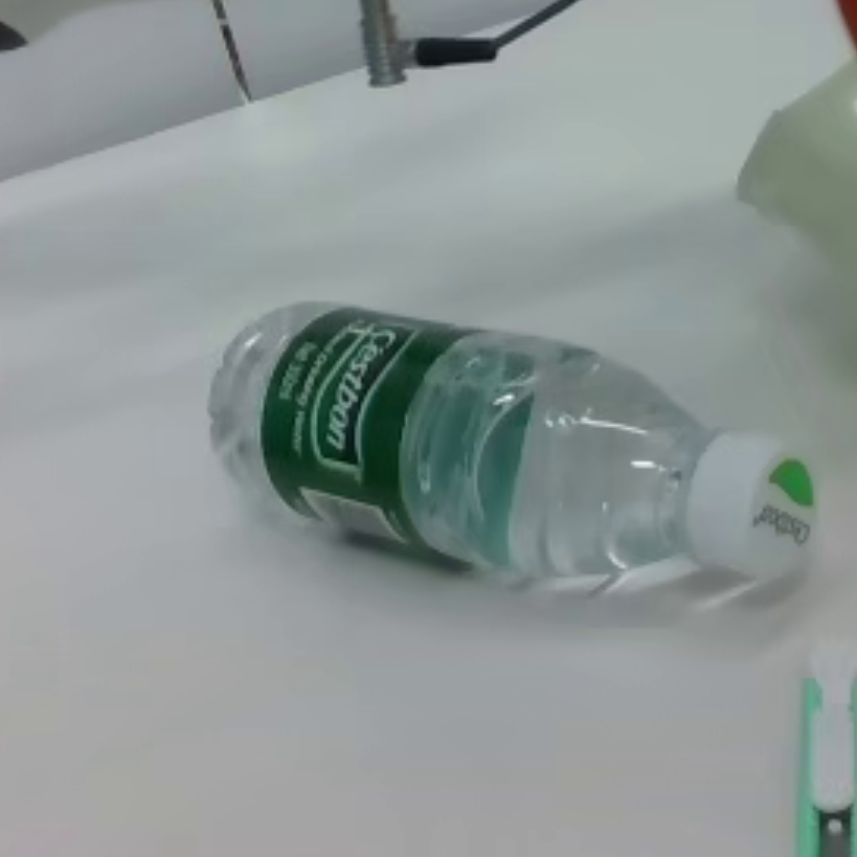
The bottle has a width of 0.062m.
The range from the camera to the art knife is 0.373m.
